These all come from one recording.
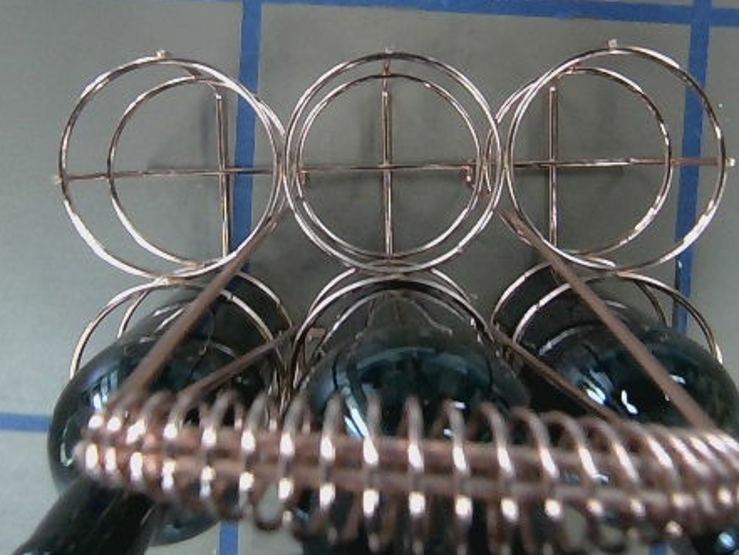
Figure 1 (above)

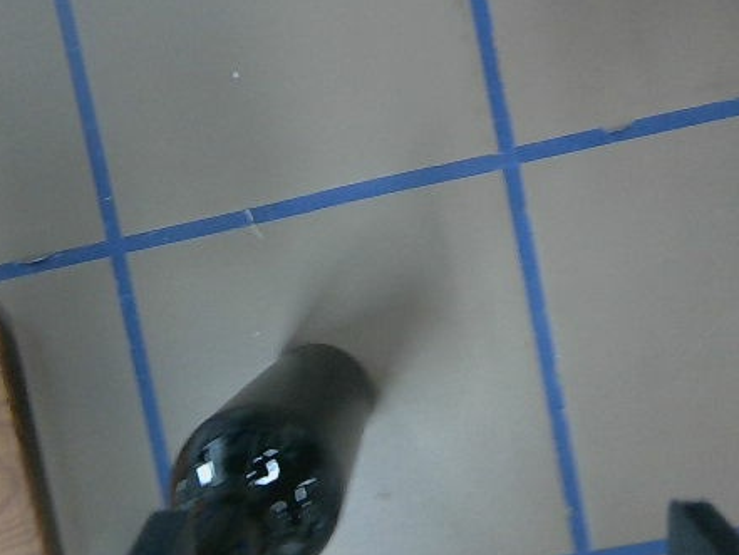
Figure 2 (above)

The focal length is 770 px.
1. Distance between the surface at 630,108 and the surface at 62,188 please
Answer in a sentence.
The 3D distance between the surface at 630,108 and the surface at 62,188 comes to 13.4 in.
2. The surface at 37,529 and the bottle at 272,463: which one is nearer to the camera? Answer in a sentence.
For the surface at 37,529 versus the bottle at 272,463, closer to the camera is the bottle at 272,463.
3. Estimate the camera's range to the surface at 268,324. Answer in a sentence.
The camera is separated from the surface at 268,324 by 18.5 in.
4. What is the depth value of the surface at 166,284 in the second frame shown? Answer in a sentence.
Relative to the camera, the surface at 166,284 in the second frame shown sits at a depth of 18.6 in.
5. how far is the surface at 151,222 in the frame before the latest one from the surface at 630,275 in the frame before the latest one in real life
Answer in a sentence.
The surface at 630,275 in the frame before the latest one and the surface at 151,222 in the frame before the latest one are 9.9 in apart.
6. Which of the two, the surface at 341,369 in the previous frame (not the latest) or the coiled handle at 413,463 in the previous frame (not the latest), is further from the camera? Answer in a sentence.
Of the pair the surface at 341,369 in the previous frame (not the latest) and the coiled handle at 413,463 in the previous frame (not the latest), the one farther out is the surface at 341,369 in the previous frame (not the latest).
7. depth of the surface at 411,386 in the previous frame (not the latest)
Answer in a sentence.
The distance between the lens and the surface at 411,386 in the previous frame (not the latest) is 7.6 in.
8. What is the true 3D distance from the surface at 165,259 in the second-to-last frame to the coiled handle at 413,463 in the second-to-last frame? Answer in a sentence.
The straight-line distance between the surface at 165,259 in the second-to-last frame and the coiled handle at 413,463 in the second-to-last frame is 13.0 in.
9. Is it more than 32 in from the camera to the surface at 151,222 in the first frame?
No
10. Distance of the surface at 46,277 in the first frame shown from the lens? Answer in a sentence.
The range from the camera to the surface at 46,277 in the first frame shown is 16.6 in.
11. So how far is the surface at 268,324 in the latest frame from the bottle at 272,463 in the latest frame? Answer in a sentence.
The straight-line distance between the surface at 268,324 in the latest frame and the bottle at 272,463 in the latest frame is 6.8 in.
